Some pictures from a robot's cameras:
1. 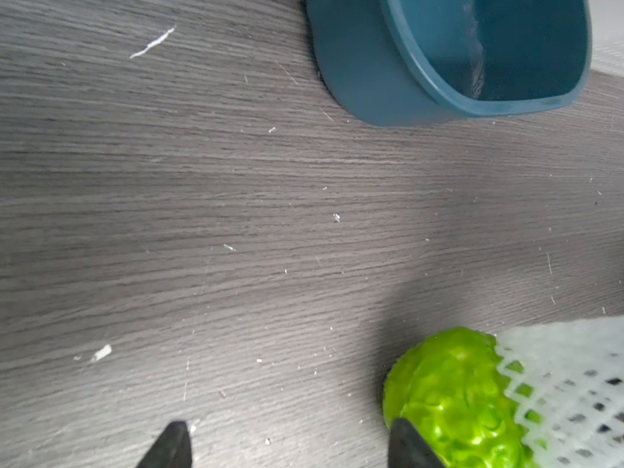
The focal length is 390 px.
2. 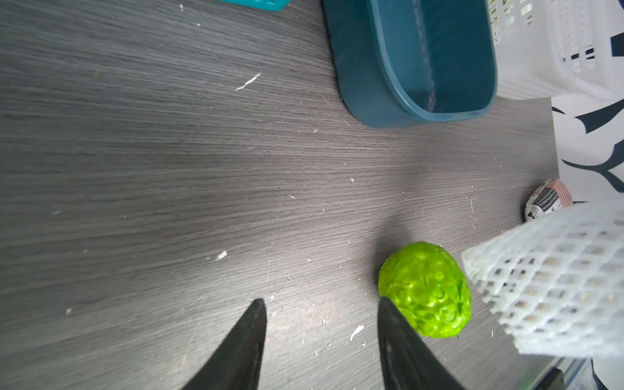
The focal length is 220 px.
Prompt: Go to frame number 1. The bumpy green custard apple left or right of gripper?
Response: right

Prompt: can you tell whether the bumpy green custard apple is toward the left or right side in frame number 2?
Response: right

